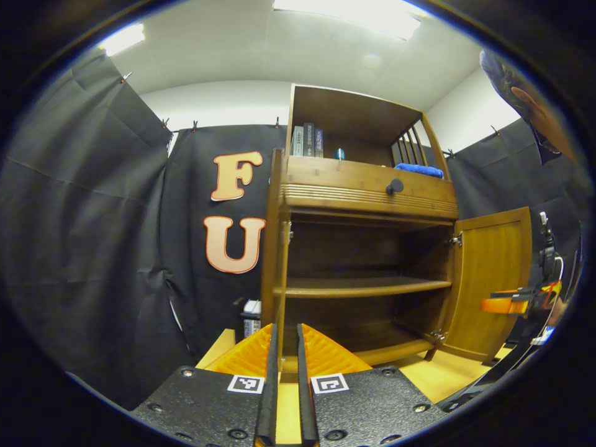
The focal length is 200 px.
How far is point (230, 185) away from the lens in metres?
1.01

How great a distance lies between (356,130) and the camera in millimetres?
879

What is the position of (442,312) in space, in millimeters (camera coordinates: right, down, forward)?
(502, 339, 478)

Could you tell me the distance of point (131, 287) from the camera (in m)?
0.61

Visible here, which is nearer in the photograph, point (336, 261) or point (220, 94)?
point (336, 261)

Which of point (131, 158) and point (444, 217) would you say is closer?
point (444, 217)

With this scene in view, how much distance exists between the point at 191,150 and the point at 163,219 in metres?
0.53

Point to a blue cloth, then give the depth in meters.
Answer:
(419, 169), 0.556 meters

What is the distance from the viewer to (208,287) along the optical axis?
0.95m

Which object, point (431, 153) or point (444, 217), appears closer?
point (444, 217)

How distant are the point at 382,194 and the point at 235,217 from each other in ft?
2.43

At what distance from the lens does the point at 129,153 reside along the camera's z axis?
630mm

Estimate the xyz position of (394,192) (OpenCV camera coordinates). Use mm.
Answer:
(264, -97, 492)

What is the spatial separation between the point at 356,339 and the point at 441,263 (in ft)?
1.48

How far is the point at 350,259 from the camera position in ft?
2.55

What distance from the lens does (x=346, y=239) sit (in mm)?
789

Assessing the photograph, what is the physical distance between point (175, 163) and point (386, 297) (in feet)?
4.63

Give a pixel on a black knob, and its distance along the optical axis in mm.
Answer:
[394,186], 458 mm

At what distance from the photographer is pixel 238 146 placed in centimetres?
106.3
